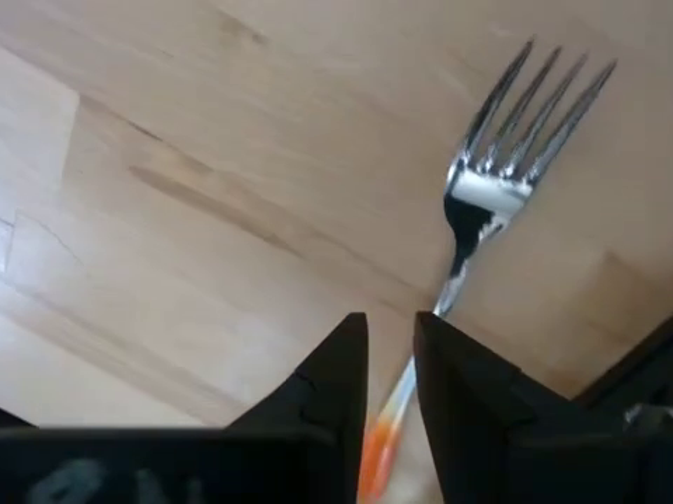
How far from the camera would you say point (248,388) is?
Options: 17.8 cm | 9.6 cm
17.8 cm
Distance between point (209,301) and point (115,247) please
Options: 2.1 cm | 13.8 cm | 7.3 cm | 3.9 cm
3.9 cm
Estimate depth: point (302,258).
Options: 31.9 cm | 6.7 cm | 14.7 cm
14.7 cm
If you measured straight from point (248,388) to point (501,256) with a ruler, what would you get?
Options: 15.4 cm | 10.8 cm | 7.6 cm | 5.3 cm
10.8 cm
So how far away from us is point (654,443) in this picture?
Options: 9.2 cm | 5.6 cm | 3.4 cm
3.4 cm
Determine the distance from point (164,179) to point (302,258).
Options: 11.1 cm | 5.1 cm
5.1 cm
